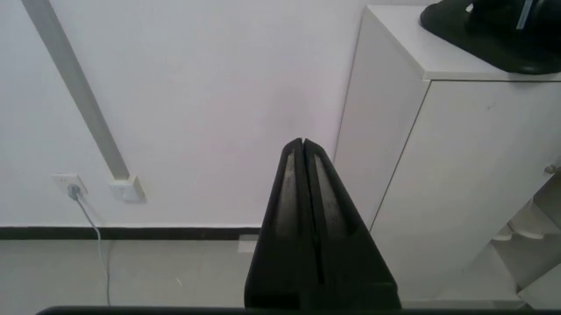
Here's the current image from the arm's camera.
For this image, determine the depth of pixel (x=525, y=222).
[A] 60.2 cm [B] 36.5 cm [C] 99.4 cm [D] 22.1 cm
A

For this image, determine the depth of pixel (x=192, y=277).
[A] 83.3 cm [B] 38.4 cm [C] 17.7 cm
A

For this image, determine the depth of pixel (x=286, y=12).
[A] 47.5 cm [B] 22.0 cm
A

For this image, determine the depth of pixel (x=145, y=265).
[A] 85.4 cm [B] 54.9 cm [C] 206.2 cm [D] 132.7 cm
A

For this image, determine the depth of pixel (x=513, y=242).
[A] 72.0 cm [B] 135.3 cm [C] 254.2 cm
A

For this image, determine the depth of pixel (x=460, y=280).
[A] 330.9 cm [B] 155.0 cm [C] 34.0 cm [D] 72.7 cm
D

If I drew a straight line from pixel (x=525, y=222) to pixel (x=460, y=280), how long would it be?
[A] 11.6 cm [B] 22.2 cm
B

